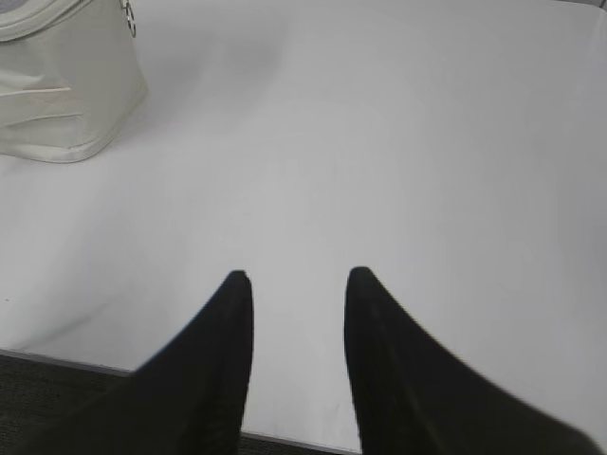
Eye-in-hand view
- Should the TCP slide left or right to align with the lid at <24, 18>? Answer in a sentence.
- With the gripper as reference, the lid at <24, 18> sits to the left.
- How far must the end effector move forward until its tips are level with the bag at <72, 82>? Answer in a sentence.
- Only counting the approach direction, the bag at <72, 82> is forward of the fingertip plane by 265 millimetres.
- For a straight-on approach to the bag at <72, 82>, what lateral and vertical repositioning does the gripper need first? Answer in a sentence.
- To line the gripper up with the bag at <72, 82>, it should move 167 millimetres left and 15 millimetres up.
- Report the distance the lid at <24, 18> lies ahead of the fingertips along the gripper's heading. Answer in a sentence.
- Projected onto the approach axis, the distance from the fingertips to the lid at <24, 18> comes to 226 millimetres.
- What's the gripper-frame vertical offset between the gripper's line and the lid at <24, 18>? Answer in a sentence.
- Viewed through the wrist-mounted camera, the lid at <24, 18> is displaced vertically from the gripper's boresight by 61 millimetres up.
